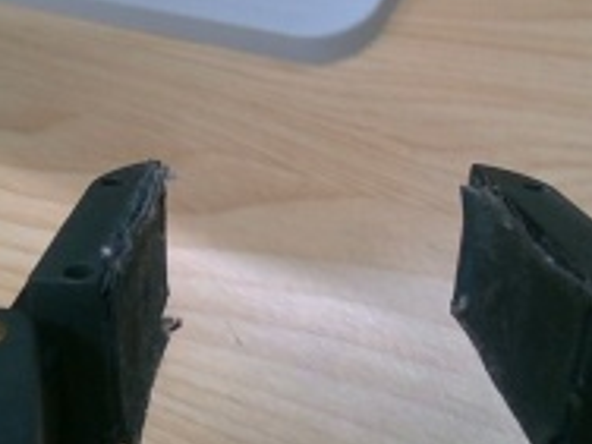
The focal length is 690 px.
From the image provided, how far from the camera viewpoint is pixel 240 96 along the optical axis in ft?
0.74

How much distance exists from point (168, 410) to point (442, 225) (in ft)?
0.28

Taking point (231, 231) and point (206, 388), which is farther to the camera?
point (231, 231)

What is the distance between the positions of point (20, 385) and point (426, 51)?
19.1cm

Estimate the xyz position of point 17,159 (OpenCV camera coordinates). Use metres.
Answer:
(-0.094, -0.021, 0.225)

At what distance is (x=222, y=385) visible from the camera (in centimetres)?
16.9

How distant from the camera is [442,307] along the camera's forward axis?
0.17 metres

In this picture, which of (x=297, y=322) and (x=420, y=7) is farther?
(x=420, y=7)

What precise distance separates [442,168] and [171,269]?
8.1cm

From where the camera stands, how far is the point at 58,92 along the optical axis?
24.1 cm

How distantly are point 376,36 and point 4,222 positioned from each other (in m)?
0.14

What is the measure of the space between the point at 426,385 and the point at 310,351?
29mm

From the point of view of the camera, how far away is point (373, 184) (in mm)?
197

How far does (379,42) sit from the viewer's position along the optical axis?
0.757ft

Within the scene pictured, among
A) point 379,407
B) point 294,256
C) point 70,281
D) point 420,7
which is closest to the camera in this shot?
point 70,281

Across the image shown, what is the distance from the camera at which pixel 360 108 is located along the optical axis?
0.21 meters

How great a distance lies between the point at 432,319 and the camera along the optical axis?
171 mm

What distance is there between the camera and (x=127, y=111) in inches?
9.04

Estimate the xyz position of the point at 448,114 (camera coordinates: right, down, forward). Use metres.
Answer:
(0.046, -0.032, 0.208)

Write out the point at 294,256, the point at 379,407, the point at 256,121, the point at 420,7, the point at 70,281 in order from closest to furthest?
1. the point at 70,281
2. the point at 379,407
3. the point at 294,256
4. the point at 256,121
5. the point at 420,7

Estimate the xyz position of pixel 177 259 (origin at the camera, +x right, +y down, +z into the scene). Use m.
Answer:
(-0.033, 0.011, 0.192)

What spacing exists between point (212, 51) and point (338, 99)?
2.09 inches

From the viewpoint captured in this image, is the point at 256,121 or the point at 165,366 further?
the point at 256,121
